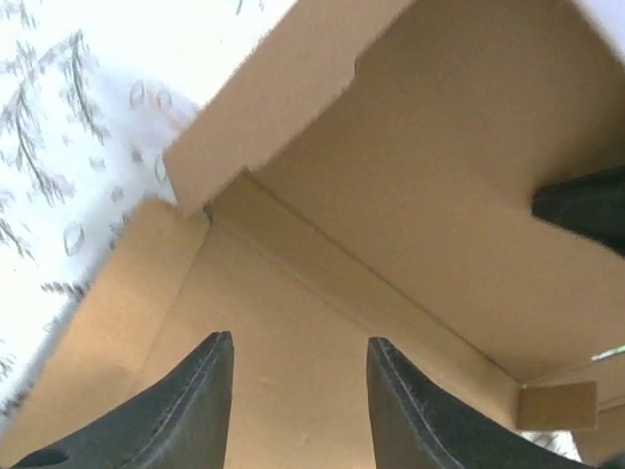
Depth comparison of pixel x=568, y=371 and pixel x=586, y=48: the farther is pixel x=568, y=371.
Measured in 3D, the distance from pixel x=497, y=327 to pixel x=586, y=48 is 15.0cm.
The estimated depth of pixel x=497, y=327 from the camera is 27.9cm.
